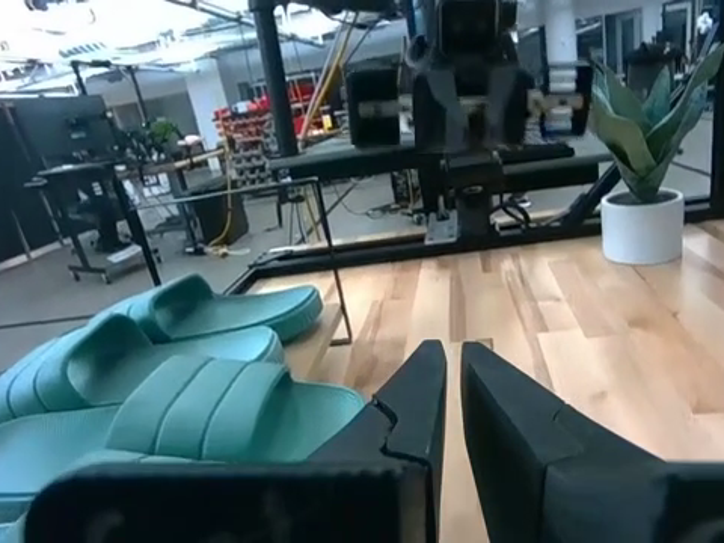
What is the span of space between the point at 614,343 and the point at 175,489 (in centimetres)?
45.2

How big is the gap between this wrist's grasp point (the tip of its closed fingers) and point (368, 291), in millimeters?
527

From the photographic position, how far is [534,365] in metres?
0.41

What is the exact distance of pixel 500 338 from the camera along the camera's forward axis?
1.526 feet

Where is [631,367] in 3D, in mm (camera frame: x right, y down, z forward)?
(221, 79, 379)

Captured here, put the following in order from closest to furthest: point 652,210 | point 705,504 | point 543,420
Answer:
point 705,504 < point 543,420 < point 652,210

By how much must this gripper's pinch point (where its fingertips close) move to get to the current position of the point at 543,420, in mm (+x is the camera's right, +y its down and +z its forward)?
(5, 1, -42)

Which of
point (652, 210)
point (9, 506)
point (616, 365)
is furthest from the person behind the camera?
point (652, 210)

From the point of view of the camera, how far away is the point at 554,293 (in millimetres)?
526

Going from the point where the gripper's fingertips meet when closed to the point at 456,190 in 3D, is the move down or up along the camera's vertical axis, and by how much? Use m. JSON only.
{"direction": "up", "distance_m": 0.145}

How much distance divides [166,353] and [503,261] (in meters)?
0.41

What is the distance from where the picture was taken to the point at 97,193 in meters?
3.85

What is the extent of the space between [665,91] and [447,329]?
388mm

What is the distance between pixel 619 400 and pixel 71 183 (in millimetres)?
4271

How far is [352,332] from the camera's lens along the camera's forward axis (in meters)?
0.54

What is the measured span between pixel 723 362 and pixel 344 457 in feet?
1.39

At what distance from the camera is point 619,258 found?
1.858 ft

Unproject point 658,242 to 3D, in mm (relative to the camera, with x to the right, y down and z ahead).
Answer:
(347, -34, 539)

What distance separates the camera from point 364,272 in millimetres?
700

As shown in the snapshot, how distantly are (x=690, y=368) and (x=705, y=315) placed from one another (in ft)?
0.32

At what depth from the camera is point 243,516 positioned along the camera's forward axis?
1.44 inches

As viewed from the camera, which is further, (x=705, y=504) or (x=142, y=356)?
(x=142, y=356)

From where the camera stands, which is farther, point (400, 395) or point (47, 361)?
point (47, 361)

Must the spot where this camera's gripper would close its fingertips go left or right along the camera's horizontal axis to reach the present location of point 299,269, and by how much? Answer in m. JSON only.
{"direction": "left", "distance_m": 0.117}

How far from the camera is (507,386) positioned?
0.08 meters

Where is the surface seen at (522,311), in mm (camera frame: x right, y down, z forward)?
(170, 42, 502)
